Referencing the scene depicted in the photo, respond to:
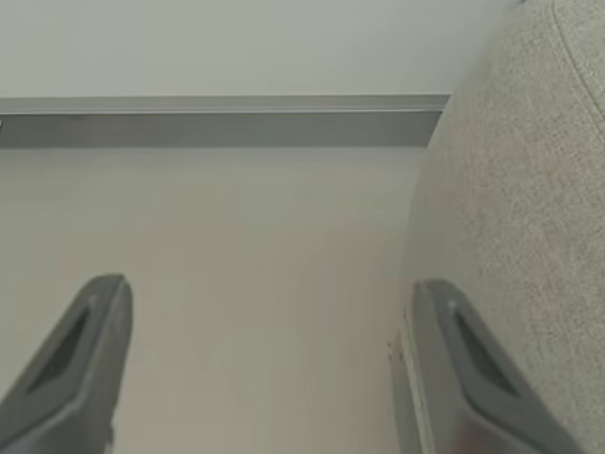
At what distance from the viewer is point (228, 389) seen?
1.818 feet

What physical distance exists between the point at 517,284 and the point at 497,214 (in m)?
0.04

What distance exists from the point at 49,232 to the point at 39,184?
72 millimetres

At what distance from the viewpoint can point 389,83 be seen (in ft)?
2.27

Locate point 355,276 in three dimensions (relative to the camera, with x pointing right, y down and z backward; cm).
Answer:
(4.7, 4.5, -63.6)

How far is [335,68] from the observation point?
2.228 feet

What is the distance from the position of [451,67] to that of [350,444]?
36.4cm

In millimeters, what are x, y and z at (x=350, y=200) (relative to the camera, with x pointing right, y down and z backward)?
(46, -26, -704)

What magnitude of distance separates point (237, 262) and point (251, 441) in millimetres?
176

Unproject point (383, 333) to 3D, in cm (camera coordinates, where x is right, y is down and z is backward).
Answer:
(6.7, 8.9, -59.5)

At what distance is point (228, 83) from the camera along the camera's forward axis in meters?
0.68

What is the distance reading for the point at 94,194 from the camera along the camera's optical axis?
0.70 meters

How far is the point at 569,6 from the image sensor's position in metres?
0.34

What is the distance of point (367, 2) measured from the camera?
63.0cm

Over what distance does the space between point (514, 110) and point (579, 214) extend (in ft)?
0.24

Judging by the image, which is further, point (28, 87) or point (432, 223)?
point (28, 87)

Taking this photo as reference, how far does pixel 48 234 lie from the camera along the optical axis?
0.66m

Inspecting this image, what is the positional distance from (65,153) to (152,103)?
0.12m

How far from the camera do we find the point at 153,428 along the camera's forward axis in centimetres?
52.9
